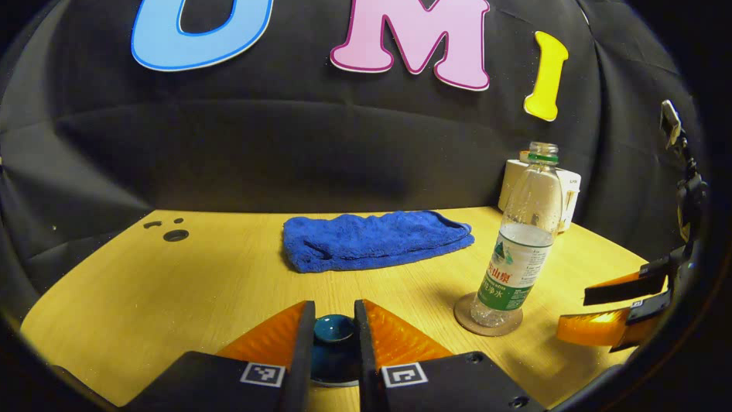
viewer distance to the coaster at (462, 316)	0.248 m
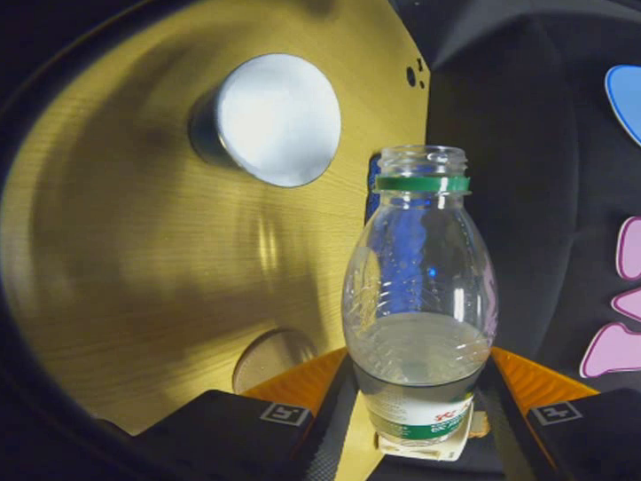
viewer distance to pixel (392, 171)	0.093 m
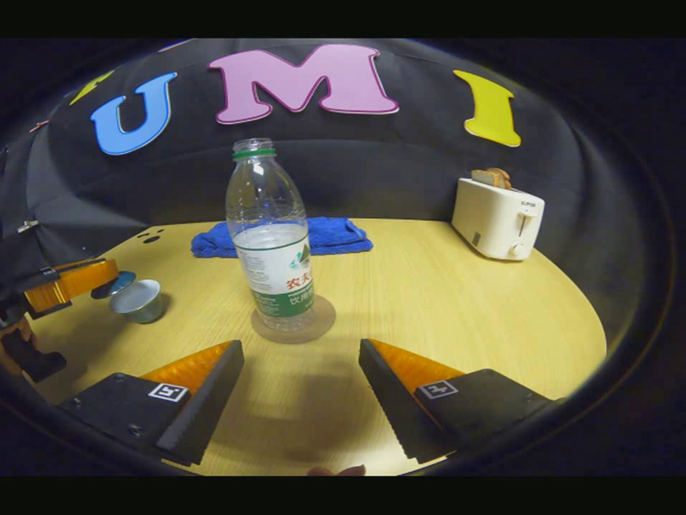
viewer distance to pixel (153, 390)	0.050 m
